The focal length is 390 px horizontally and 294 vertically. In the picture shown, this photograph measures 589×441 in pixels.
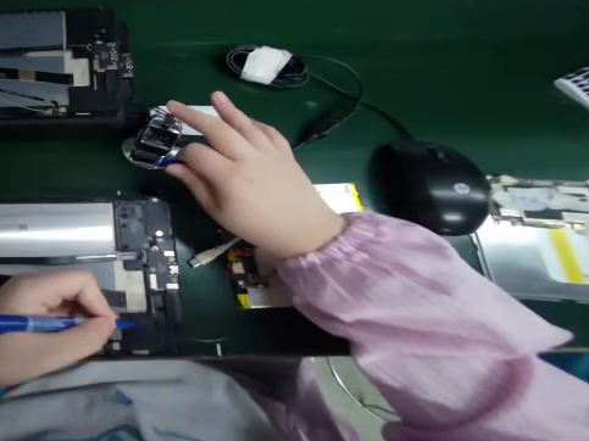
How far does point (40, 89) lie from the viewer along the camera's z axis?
27.3cm

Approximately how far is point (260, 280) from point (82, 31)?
323 mm

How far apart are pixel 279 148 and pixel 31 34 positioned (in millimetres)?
253

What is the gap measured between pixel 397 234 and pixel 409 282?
0.132 ft

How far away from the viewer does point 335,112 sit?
17.76 inches

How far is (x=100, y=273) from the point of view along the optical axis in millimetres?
293

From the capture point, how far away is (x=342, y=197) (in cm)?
42.7

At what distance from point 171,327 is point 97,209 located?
126mm

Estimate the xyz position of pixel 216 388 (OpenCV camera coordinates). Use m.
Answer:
(-0.065, 0.194, 0.399)

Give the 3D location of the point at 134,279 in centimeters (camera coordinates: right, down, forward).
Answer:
(-10.8, 6.5, 30.3)

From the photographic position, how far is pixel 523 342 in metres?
0.33

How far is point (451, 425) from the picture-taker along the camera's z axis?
334 mm

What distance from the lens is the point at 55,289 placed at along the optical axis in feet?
0.71

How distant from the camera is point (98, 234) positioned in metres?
0.30

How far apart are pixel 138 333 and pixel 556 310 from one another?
1.131ft

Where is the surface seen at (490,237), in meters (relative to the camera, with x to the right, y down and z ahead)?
(0.144, 0.012, 0.478)

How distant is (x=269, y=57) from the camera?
41.3cm
